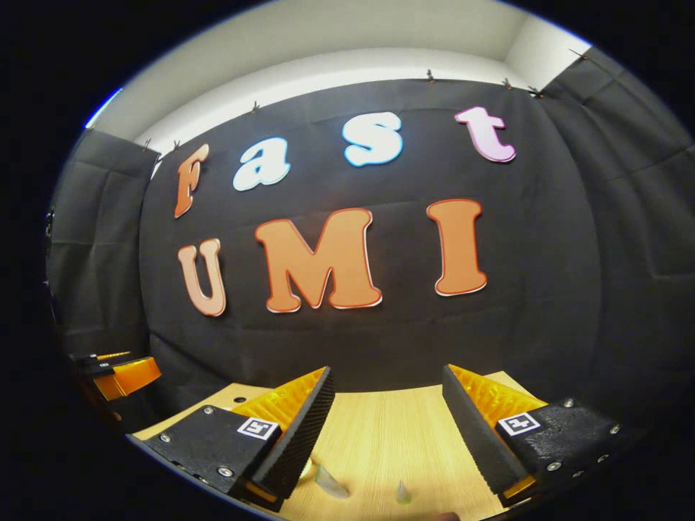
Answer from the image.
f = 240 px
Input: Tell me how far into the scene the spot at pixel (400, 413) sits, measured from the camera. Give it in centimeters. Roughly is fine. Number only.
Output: 51
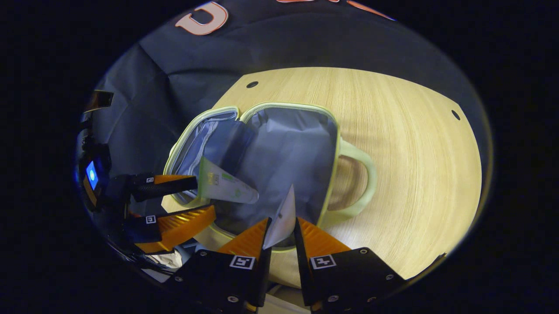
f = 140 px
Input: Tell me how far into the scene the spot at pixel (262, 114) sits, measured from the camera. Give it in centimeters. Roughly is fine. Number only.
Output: 31
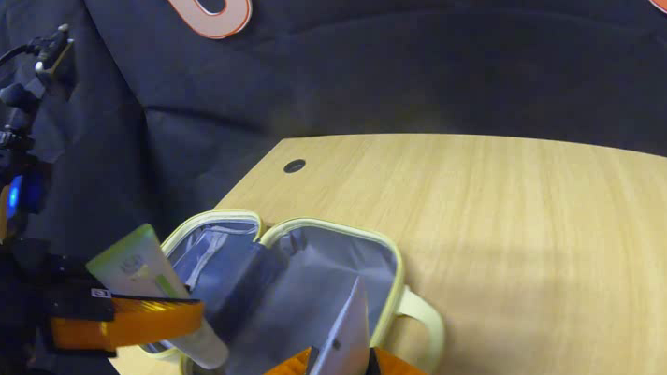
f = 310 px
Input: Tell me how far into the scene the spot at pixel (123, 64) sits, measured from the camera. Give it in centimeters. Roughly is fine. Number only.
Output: 71
